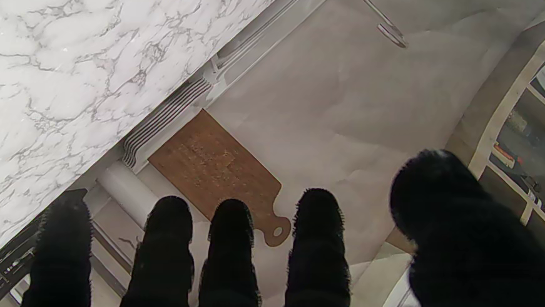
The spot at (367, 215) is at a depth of 78.8 cm.
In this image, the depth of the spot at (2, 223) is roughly 42.3 cm.
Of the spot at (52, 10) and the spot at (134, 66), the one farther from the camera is the spot at (134, 66).
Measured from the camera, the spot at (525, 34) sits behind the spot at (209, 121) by 31.9 cm.
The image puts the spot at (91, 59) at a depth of 28.5 cm.
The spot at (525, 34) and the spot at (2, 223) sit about 133.1 cm from each other.
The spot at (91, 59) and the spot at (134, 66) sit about 10.6 cm from each other.
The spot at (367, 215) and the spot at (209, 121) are 39.9 cm apart.
